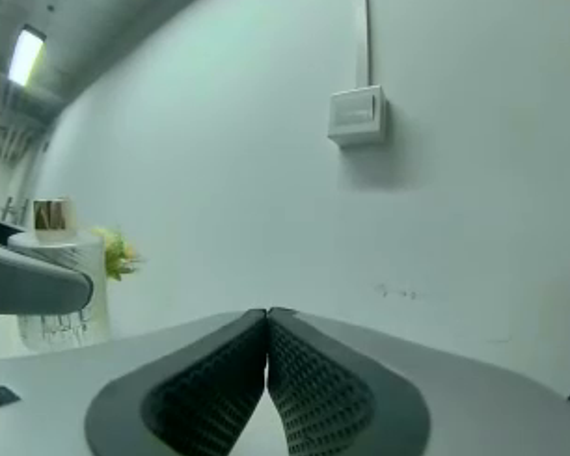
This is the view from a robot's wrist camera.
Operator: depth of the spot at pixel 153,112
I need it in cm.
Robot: roughly 89.6 cm
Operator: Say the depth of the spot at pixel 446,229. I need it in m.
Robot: roughly 0.361 m
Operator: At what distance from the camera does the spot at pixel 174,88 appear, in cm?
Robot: roughly 84.8 cm
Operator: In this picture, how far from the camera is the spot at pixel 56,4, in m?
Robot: roughly 1.210 m
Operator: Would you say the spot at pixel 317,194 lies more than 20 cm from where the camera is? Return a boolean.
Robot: true
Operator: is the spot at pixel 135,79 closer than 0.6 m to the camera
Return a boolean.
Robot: false
